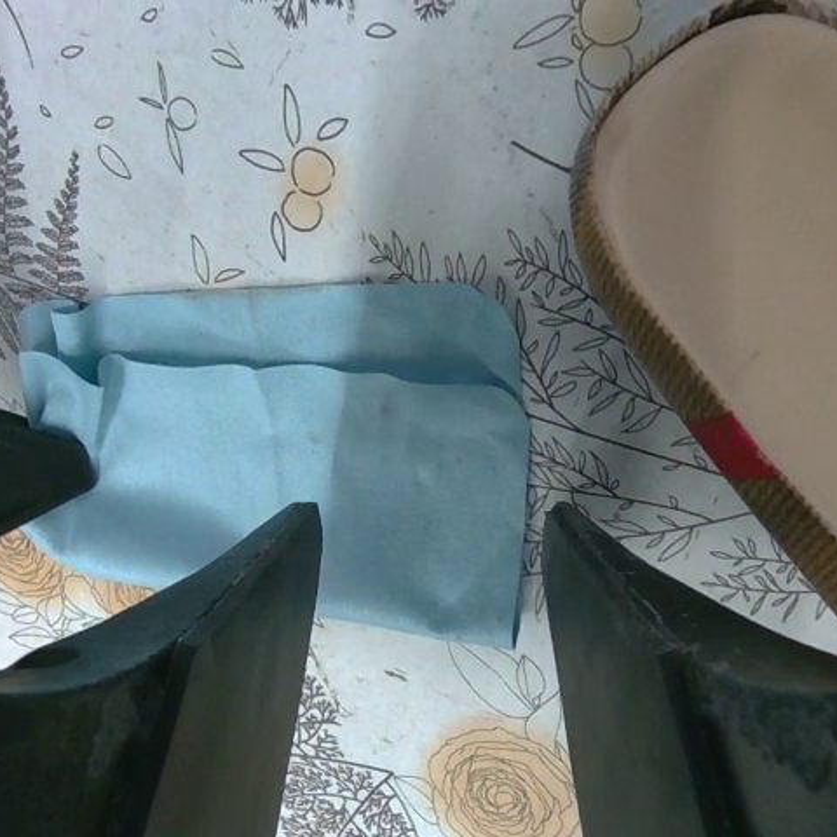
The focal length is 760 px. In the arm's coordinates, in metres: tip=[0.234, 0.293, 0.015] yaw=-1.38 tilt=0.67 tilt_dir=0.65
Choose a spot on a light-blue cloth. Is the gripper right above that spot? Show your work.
Light-blue cloth: pixel (248, 401)
Spot straight below the gripper: (443, 504)
Error right in the picture ≈ -0.045 m
Error up in the picture ≈ 0.018 m
Picture right, in the arm's axes = (cos(yaw), sin(yaw)) = (cos(-1.38), sin(-1.38)) = (0.190, -0.982)
Picture up, in the arm's axes = (-sin(yaw), cos(yaw)) = (0.982, 0.190)
Move = error right × picture right + error up × picture up = -0.045 × (0.190, -0.982) + 0.018 × (0.982, 0.190) = (0.009, 0.048) m
Target = tip + move = (0.234, 0.293) + (0.009, 0.048) = (0.243, 0.341) m
Distance to move = √(0.009² + 0.048²) = 0.049 m
Lined up (within 0.02 m)? 0.049 ≥ 0.02, so no
